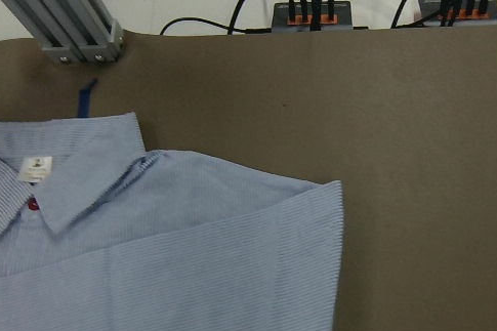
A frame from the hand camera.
Query: If you push the shirt located at (162, 284) toward the centre of the photo, on which side of it are you, left or right?
Result: Left.
Query: Suppose the right side of the image were blacked out. Would the part of the shirt located at (162, 284) be hidden?
Result: No.
